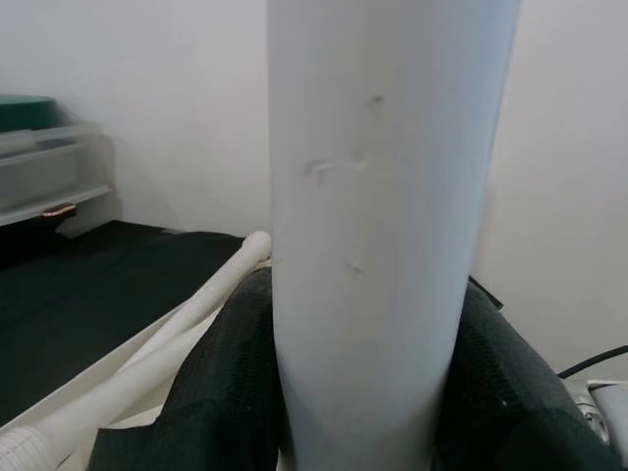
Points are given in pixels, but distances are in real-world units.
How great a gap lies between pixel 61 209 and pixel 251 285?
758 mm

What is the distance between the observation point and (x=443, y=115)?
5.8 centimetres

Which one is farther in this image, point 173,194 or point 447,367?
point 173,194

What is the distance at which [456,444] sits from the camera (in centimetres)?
6.4

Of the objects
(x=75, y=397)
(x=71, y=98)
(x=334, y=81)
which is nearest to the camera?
(x=334, y=81)

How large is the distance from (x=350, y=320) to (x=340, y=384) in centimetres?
1.1

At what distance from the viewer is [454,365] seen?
0.066 m

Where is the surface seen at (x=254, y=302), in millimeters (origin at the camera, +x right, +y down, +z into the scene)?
(-11, 11, 72)

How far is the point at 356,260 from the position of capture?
0.056 m

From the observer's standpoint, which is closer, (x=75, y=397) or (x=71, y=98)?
(x=75, y=397)

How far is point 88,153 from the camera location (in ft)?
2.625

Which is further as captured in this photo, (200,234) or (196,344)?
(200,234)

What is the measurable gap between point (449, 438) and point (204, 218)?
82.3cm

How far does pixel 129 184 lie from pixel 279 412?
0.871m

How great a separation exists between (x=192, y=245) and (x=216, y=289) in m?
0.246

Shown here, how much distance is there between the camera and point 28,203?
2.229ft

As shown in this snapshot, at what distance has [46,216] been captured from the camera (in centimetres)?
66.4

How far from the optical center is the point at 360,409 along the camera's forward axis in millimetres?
61

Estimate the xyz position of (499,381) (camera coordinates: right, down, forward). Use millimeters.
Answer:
(27, 20, 58)

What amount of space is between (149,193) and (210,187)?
0.445ft

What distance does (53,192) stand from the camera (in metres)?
0.728

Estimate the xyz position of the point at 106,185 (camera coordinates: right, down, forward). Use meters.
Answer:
(-0.443, -0.123, 0.818)

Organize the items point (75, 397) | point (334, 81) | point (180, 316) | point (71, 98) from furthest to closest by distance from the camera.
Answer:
point (71, 98) > point (180, 316) > point (75, 397) > point (334, 81)
